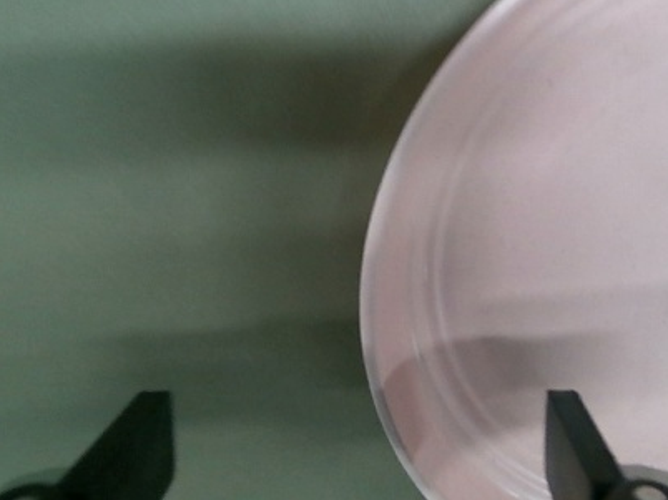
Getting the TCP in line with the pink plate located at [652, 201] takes eight centimetres right and five centimetres up.
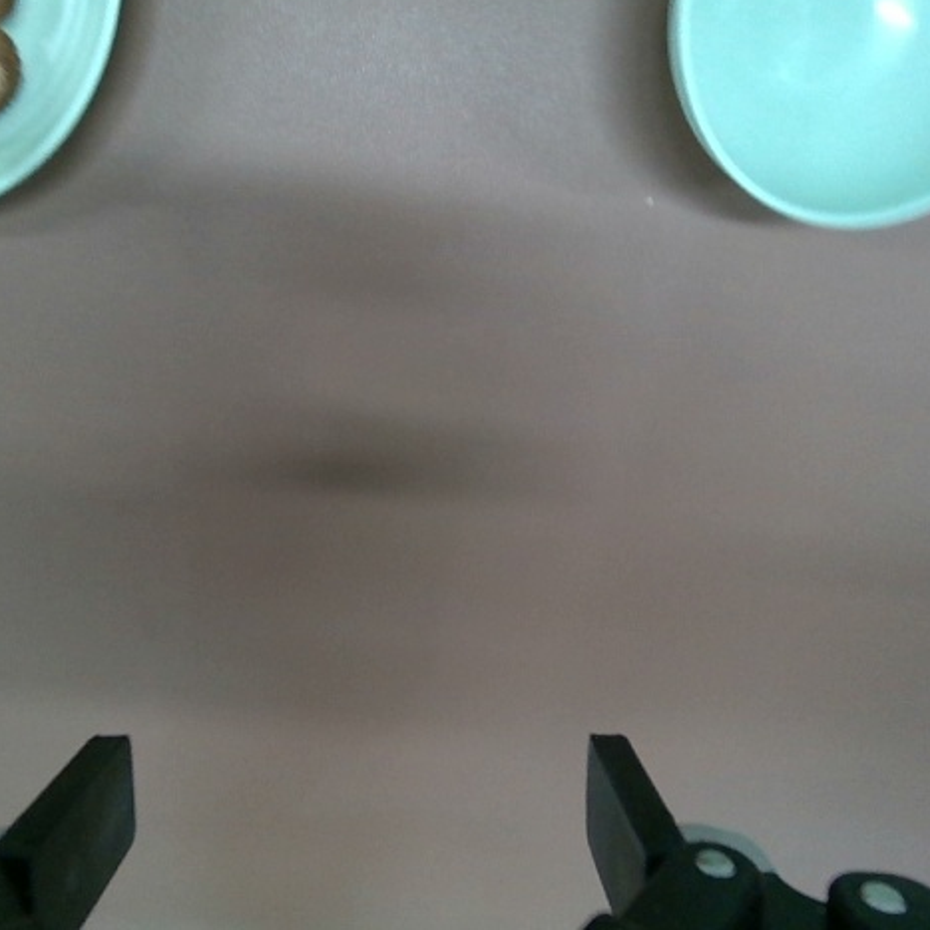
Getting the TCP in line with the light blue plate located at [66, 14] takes eleven centimetres left and twenty-one centimetres up.
